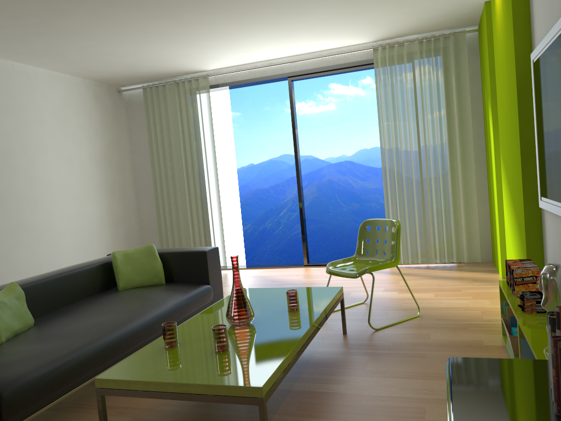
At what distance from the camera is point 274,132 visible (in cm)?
1233

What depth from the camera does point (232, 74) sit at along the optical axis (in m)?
6.34

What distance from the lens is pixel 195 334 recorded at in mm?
2700

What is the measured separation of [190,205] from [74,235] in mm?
1528

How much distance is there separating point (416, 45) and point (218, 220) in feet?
10.6

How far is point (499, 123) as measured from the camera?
4095 millimetres

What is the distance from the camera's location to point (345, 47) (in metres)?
5.74

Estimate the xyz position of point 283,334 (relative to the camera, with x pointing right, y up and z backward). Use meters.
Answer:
(0.02, -0.65, -2.55)

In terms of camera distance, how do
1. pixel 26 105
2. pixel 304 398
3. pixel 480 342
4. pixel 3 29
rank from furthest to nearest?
pixel 26 105 > pixel 3 29 > pixel 480 342 > pixel 304 398

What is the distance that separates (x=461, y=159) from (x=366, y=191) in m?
6.69

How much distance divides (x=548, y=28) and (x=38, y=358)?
125 inches

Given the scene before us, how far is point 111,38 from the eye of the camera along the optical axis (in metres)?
4.61

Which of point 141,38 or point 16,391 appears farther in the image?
point 141,38

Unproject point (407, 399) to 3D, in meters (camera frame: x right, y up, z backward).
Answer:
(0.64, -0.95, -2.45)

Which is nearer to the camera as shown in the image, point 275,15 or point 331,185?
point 275,15

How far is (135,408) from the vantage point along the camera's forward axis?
2.62 metres

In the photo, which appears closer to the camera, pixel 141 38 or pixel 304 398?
pixel 304 398

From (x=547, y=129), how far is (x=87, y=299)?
3.30 meters

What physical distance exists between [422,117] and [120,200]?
4.06 meters

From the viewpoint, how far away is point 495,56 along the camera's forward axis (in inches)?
159

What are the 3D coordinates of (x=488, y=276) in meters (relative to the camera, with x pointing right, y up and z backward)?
(2.10, -0.66, -4.90)

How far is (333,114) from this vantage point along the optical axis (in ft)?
39.8

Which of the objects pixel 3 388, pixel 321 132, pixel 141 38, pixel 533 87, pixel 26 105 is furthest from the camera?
pixel 321 132
